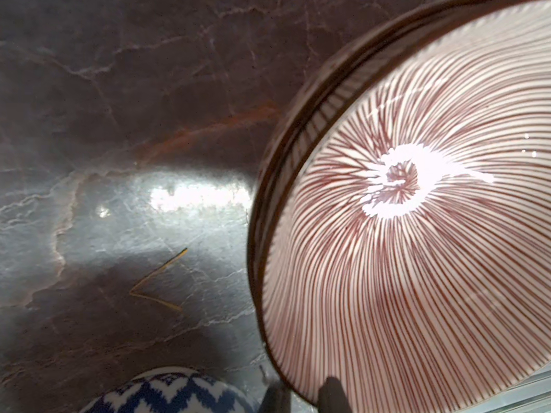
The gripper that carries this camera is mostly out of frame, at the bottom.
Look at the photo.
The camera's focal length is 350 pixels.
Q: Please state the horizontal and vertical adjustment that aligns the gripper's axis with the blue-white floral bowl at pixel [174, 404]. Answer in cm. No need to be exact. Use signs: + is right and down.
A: [-5, 3]
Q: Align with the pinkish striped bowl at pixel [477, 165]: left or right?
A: right
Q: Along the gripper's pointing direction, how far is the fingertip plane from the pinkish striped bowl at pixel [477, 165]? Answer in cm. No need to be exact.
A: 5
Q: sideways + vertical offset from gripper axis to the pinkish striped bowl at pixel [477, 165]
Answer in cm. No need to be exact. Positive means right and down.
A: [6, -4]
